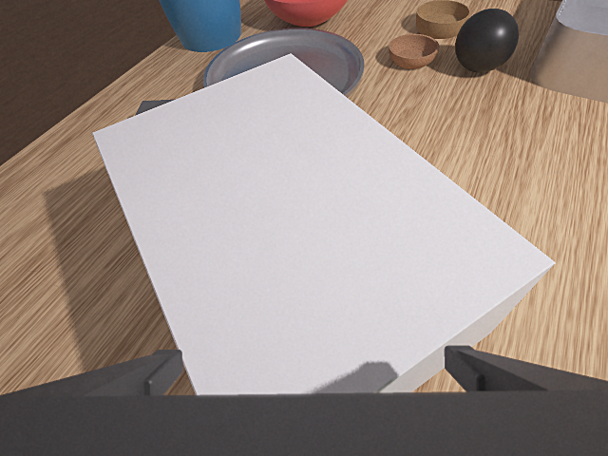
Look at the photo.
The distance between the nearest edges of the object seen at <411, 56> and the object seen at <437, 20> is 0.028 m.
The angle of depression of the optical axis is 53°.
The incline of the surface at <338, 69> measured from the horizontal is 0°.
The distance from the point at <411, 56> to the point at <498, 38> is 0.108 m.
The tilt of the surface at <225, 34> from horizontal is 79°.
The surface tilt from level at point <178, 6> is 86°.
